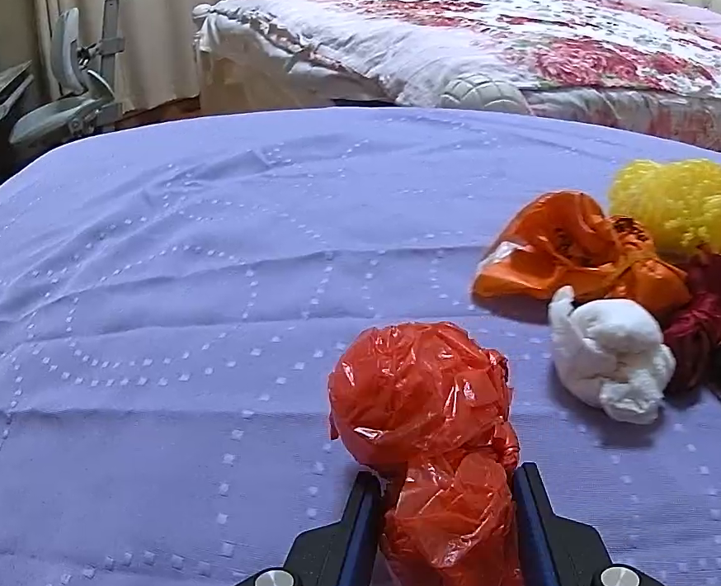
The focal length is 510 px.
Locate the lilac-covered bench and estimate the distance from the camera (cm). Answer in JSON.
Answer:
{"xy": [109, 318], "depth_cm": 21.9}

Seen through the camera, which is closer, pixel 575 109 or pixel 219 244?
pixel 219 244

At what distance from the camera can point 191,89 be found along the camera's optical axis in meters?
2.53

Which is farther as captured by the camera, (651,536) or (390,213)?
(390,213)

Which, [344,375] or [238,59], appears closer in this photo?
[344,375]

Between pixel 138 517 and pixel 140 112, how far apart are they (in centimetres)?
281.4

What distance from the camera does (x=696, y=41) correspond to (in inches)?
44.75

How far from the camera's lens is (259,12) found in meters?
1.06

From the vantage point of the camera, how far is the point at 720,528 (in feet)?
0.39

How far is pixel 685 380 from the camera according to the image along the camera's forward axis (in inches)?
6.27

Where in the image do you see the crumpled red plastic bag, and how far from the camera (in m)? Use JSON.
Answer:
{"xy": [431, 442], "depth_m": 0.102}

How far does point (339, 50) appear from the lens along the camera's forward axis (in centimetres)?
70.0

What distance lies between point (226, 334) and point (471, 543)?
0.471 feet

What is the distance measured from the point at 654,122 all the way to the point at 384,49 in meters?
0.41

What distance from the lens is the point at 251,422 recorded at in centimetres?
16.9

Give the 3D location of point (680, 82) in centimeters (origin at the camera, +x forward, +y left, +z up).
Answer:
(67.1, -51.0, 37.7)

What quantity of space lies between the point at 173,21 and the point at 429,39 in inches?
88.90

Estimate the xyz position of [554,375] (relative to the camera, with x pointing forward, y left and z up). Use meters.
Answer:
(0.176, -0.072, -0.030)

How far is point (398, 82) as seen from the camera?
0.56m
